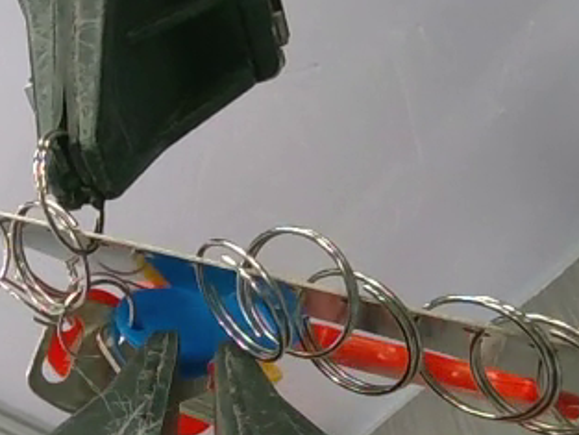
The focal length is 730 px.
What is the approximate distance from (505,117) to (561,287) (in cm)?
17.3

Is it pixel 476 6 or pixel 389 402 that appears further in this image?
pixel 389 402

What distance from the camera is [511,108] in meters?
0.723

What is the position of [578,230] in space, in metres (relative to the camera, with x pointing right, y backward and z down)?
(0.299, -0.794, 0.015)

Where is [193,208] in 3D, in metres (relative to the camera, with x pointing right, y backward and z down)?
(-0.102, -0.754, -0.009)

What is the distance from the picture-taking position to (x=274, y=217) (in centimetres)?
76.6

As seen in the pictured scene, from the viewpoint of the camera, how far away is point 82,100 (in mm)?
132

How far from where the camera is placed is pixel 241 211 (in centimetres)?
76.0

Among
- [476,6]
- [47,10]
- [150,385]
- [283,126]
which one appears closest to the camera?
[150,385]

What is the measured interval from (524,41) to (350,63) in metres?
0.156

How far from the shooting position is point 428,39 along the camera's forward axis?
68.3cm

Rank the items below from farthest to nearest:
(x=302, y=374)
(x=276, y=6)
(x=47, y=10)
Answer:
(x=302, y=374) > (x=276, y=6) > (x=47, y=10)

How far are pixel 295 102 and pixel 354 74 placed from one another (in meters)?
0.060

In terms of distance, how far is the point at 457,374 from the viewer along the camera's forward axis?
0.576ft

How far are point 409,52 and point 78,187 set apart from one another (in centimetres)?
59.1

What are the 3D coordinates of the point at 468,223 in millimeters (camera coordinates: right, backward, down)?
(185, -783, 7)

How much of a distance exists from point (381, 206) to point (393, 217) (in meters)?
0.019

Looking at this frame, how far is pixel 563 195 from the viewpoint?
0.773m

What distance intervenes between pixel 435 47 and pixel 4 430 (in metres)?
0.666

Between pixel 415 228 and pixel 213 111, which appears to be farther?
pixel 415 228

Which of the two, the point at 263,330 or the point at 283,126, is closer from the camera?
the point at 263,330

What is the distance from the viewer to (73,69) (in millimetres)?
137

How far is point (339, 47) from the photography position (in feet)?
2.228
